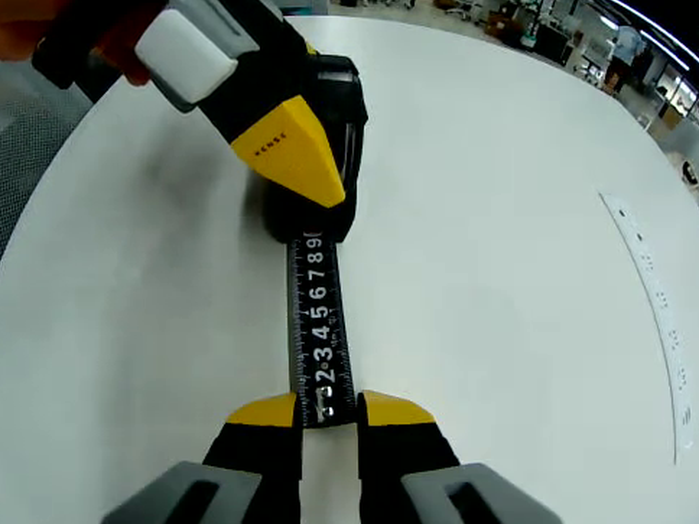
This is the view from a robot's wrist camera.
| the tape measure at (321,368) width | 2.4 cm |
| the tape measure at (321,368) depth | 11.9 cm |
